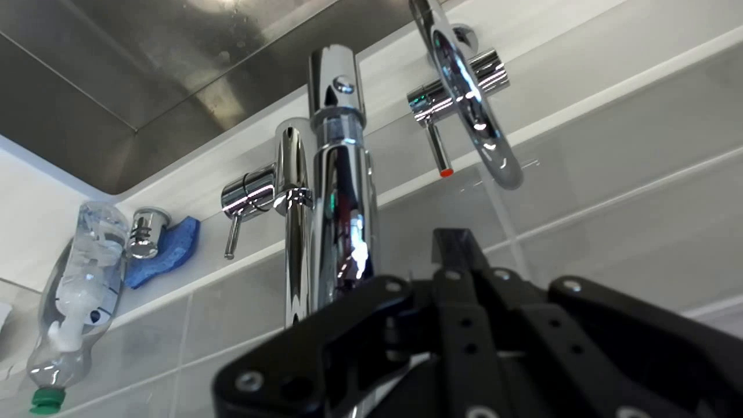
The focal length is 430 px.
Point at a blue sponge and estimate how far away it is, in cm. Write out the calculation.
Position in the image: (168, 249)
Edges: (130, 288), (198, 220)
Span in pixels = √((198 - 130)² + (288 - 220)²) = 96 px
Actual span ≈ 12.7 cm
Depth = focal length × actual span / span in pixels = 430 × 12.7 / 96 = 56.9 cm
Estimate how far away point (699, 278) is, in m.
0.307
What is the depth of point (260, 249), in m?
0.508
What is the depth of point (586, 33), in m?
0.466
